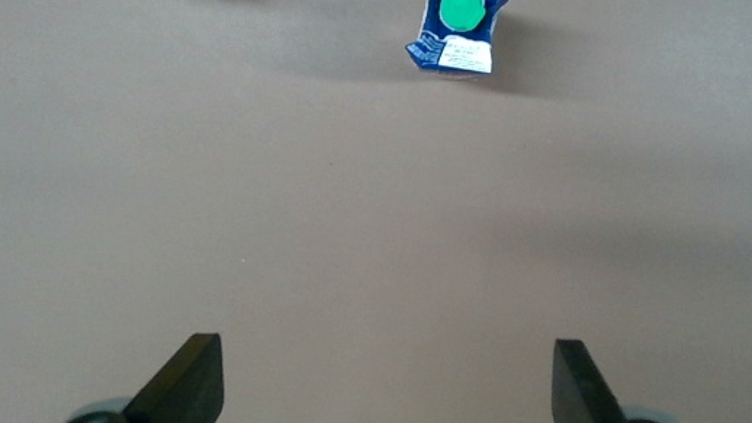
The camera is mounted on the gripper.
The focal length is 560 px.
Question: Project the fingertip-to-point near <460, 23> vector onto the approach axis: how long is it?
Answer: I'd say 25.9 centimeters.

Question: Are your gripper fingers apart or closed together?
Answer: They are apart, with a wide gap between them.

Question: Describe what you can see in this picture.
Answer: A plain greyish-beige surface stretches out beneath two dark gripper fingers, with part of a blue package bearing a green circle and a white label at the far edge.

Question: Along the gripper's own up/down axis, how far is the point near <460, 23> from the gripper's pointing line?
Answer: Just 13.7 centimeters up.

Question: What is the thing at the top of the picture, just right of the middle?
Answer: A blue package with a green circle, partly cut off

Question: Is the point near <460, 23> further left than the gripper is?
Answer: no

